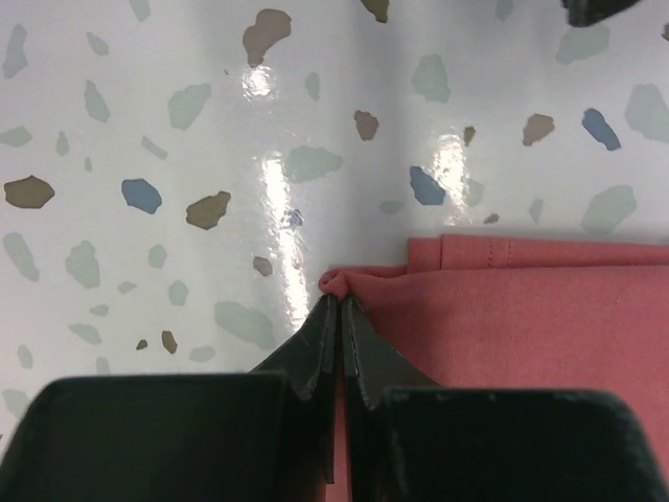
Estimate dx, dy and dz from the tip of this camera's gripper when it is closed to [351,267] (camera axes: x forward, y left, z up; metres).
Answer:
(0.003, -0.005, 0.014)

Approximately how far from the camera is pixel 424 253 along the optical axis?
145mm

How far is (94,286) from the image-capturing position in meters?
0.17

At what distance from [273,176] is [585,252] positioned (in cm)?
10.9

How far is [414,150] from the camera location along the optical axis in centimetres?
13.8

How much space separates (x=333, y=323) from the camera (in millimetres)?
117

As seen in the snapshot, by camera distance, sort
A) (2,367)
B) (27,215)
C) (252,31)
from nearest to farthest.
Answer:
(252,31) < (27,215) < (2,367)

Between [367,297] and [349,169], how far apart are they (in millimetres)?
45

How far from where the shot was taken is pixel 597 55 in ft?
0.41

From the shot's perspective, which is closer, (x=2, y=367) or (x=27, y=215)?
(x=27, y=215)

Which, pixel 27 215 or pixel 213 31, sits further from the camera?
pixel 27 215

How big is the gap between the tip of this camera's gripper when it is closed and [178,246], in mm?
65

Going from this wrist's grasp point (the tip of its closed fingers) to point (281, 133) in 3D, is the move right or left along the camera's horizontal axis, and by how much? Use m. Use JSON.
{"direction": "left", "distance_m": 0.020}

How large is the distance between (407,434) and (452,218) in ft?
0.39

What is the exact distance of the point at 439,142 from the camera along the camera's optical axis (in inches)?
5.39

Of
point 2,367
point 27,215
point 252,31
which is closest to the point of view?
point 252,31

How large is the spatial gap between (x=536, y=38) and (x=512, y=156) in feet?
0.12

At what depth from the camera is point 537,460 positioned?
3.0 centimetres

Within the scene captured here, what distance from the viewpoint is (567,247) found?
13.7cm

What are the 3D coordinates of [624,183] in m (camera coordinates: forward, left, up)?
(0.135, -0.093, 0.025)

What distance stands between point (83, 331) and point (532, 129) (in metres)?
0.19

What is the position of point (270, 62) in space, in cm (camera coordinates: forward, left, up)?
(13.4, 2.4, 6.4)

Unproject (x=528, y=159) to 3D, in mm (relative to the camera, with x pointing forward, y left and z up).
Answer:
(136, -62, 33)

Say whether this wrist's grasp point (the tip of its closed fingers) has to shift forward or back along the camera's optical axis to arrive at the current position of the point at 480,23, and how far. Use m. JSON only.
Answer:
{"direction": "back", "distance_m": 0.024}

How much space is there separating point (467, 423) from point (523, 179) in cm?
12.4

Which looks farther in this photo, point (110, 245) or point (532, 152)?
point (110, 245)

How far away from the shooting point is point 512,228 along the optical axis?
14.3 cm
